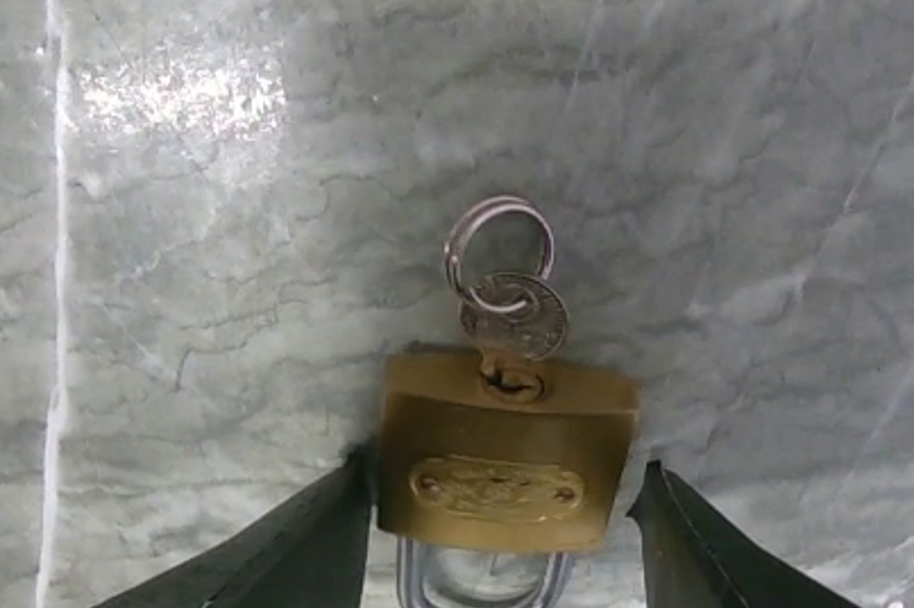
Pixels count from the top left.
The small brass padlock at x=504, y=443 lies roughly 0.020m from the fingertips.
